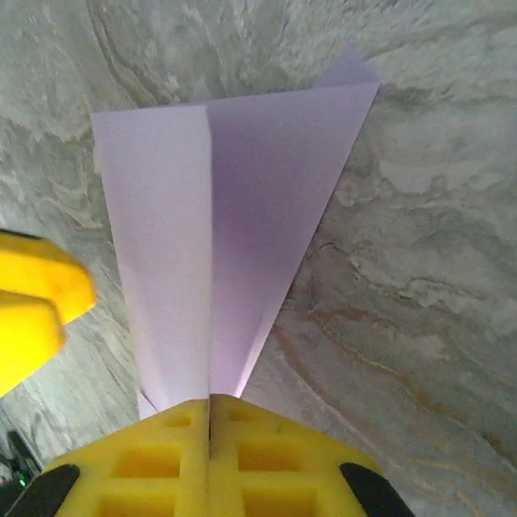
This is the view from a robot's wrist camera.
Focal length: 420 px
- Looking at the image, how far left or right of the fingertips is the paper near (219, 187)? (Unit: centimetres)
- 0.3 centimetres right.
- In the wrist camera, up or down from the end effector centerline, how far is the paper? (Unit: centimetres)
- 3.9 centimetres up.
- How far forward along the gripper's axis does the paper sit relative to the gripper's fingertips? (Unit: centimetres)
- 4.8 centimetres.
